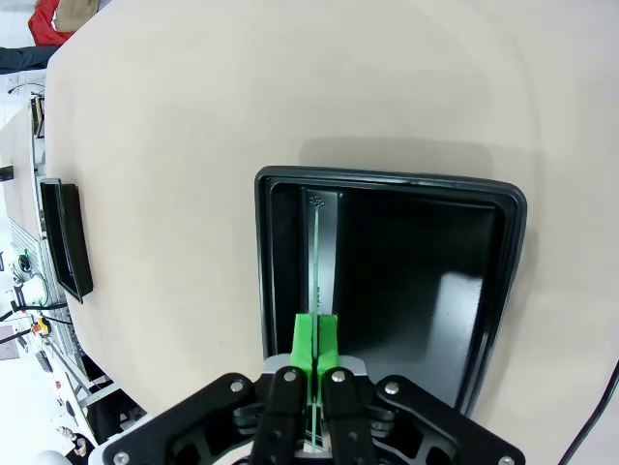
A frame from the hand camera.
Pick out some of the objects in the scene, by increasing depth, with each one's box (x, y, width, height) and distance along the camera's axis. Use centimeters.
1. black plastic tray: [255, 167, 271, 248]; 18.3 cm
2. black plastic tray: [41, 179, 52, 124]; 39.4 cm

